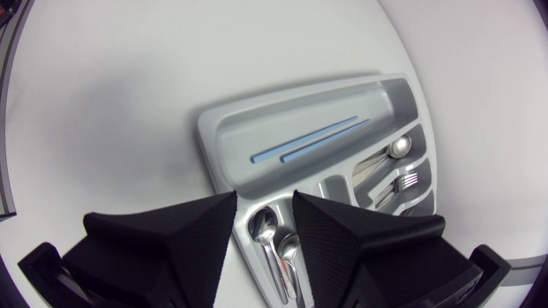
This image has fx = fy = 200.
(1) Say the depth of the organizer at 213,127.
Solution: 15.5 centimetres.
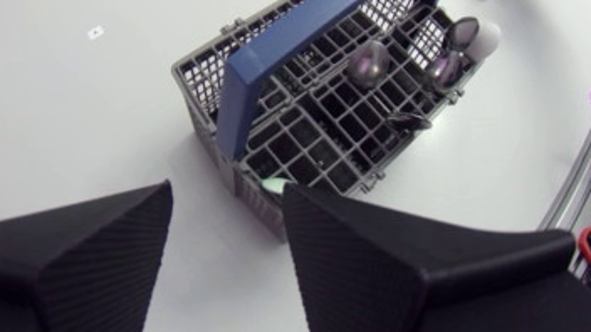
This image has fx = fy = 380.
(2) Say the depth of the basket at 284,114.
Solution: 24.9 centimetres.
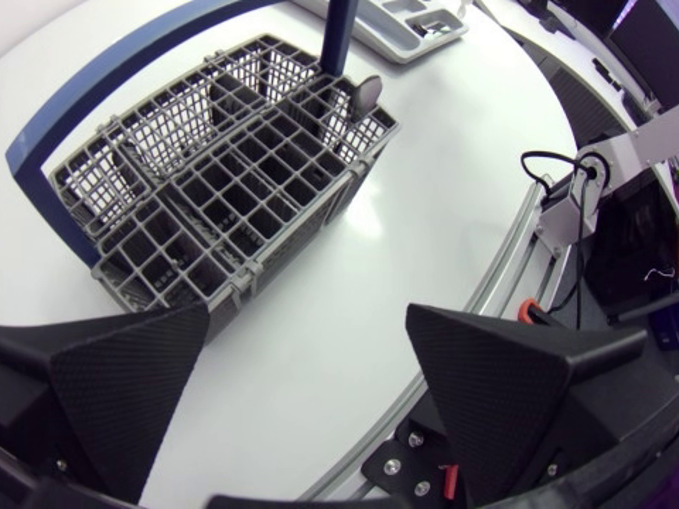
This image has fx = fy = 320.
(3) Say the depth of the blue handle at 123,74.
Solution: 8.0 centimetres.
